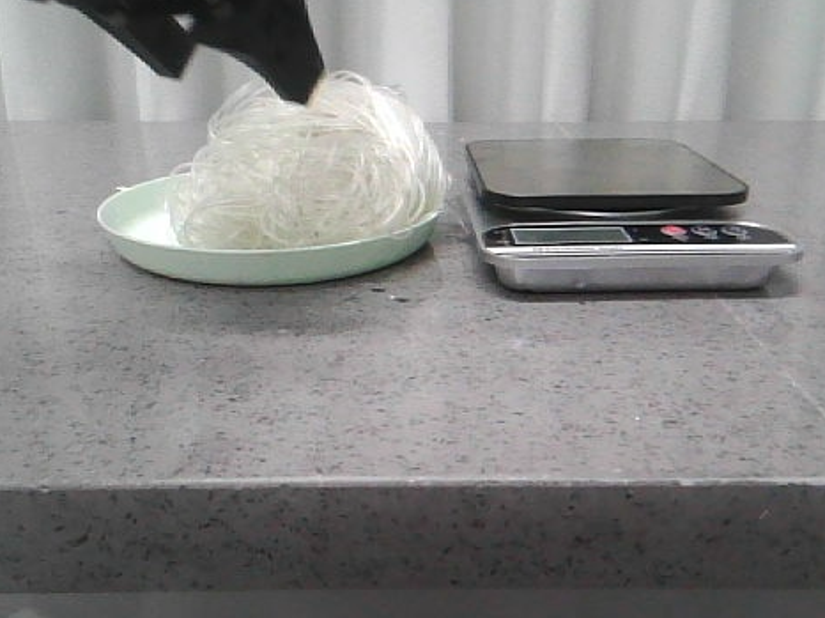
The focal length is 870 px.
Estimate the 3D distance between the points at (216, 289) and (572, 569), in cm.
21.5
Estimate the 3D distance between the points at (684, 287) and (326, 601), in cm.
21.3
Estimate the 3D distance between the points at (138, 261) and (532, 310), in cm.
18.7
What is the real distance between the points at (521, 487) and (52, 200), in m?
0.765
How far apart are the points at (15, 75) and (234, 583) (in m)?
0.730
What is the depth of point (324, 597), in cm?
29.7
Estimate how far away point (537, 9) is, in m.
0.851
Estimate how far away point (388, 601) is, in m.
0.297
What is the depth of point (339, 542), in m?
0.267
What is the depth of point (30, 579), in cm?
27.1
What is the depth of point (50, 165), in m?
0.866
